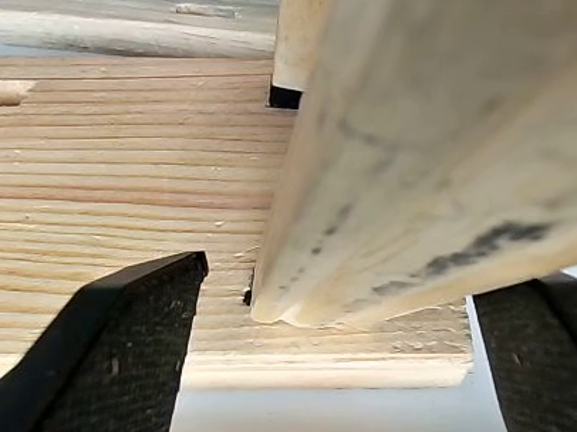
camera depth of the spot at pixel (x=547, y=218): 5.1 cm
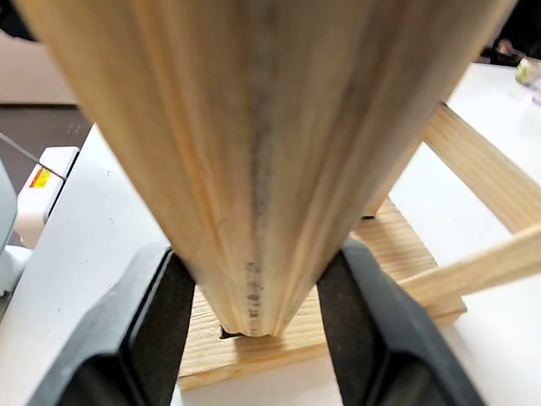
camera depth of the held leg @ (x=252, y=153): 3.9 cm
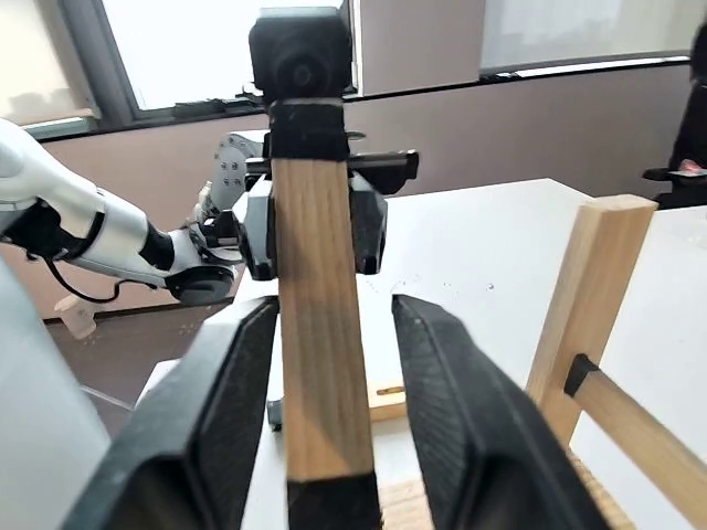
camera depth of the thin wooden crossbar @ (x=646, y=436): 17.1 cm
